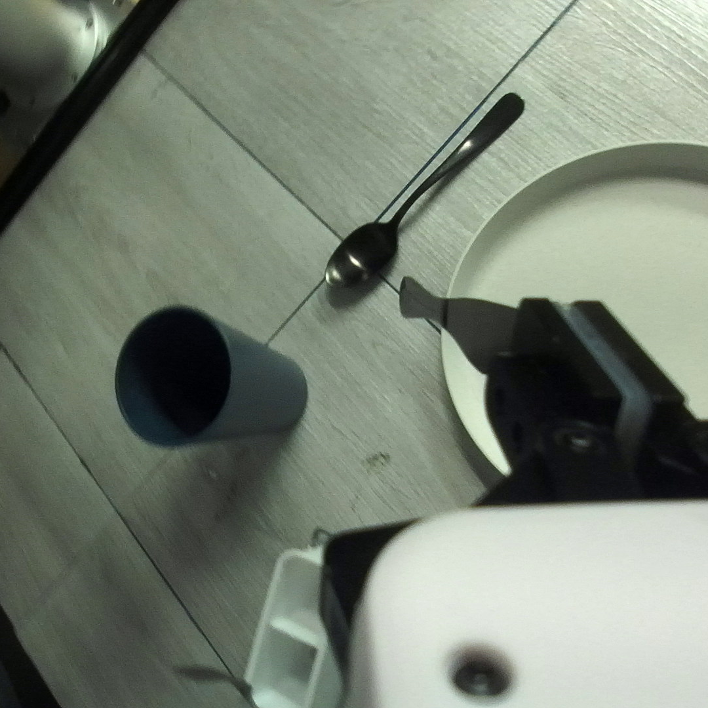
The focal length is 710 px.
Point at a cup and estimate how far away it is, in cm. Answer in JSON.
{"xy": [210, 387], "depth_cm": 57.0}
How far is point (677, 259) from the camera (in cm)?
46.8
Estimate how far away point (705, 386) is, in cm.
45.2
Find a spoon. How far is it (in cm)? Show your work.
Pixel: (363, 254)
Edges: (331, 285), (520, 97)
Span in pixels = sqrt((520 - 331)^2 + (285 - 97)^2) = 267 px
Physical span ≈ 19.7 cm
Depth = focal length * physical span / span in pixels = 710 * 19.7 / 267 = 52.4 cm
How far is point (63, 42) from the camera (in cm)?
67.8
